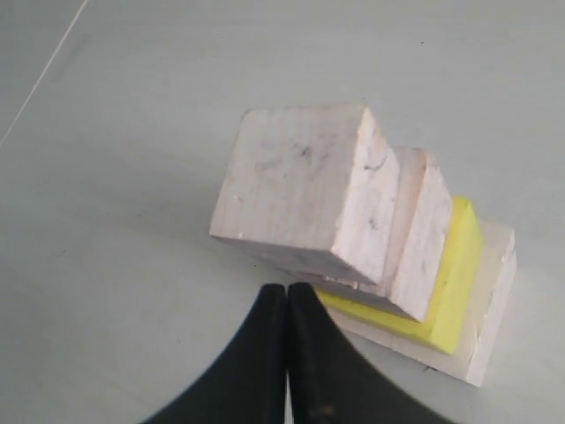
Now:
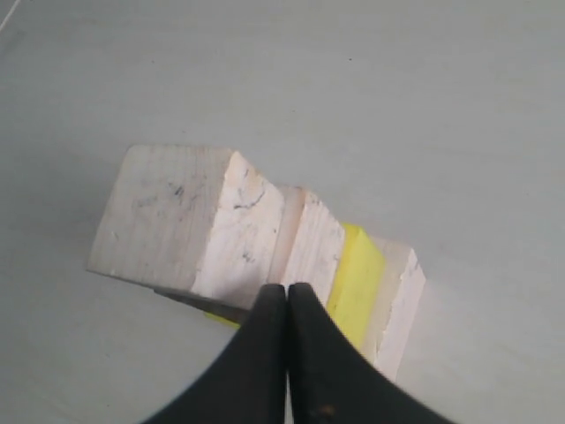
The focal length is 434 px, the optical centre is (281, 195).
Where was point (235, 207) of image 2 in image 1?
[365, 167]
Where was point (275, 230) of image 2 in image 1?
[394, 198]
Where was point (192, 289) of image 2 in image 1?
[332, 249]
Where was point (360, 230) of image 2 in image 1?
[468, 204]
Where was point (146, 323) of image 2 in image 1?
[218, 311]
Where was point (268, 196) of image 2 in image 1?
[389, 161]
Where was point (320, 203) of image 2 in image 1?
[437, 168]
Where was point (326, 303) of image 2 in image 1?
[434, 279]
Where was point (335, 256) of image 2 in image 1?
[444, 229]
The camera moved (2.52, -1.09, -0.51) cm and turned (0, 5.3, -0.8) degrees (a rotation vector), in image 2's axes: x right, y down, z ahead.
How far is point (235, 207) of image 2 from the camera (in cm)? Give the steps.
In image 1: (365, 167)
Lens distortion: small
Without the rotation = (365, 167) rotated by (0, -5.3, 0.8) degrees = (324, 168)
Disparity in x = 324 - 235 = 89 px
Pixels from centre = 324 - 281 = 43 px
Depth = (focal length · move right - pixels from centre · move ahead) / disparity = (434 · 2.52 - 43 · (-0.51)) / 89 = (1093.68 - (-21.93)) / 89 = 1115.61 / 89 = 12.5 cm
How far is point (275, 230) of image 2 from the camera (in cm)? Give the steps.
In image 1: (394, 198)
Lens distortion: small
Without the rotation = (394, 198) rotated by (0, -5.3, 0.8) degrees = (352, 199)
Disparity in x = 352 - 275 = 77 px
Pixels from centre = 352 - 281 = 71 px
Depth = (focal length · move right - pixels from centre · move ahead) / disparity = (434 · 2.52 - 71 · (-0.51)) / 77 = (1093.68 - (-36.21)) / 77 = 1129.89 / 77 = 14.7 cm
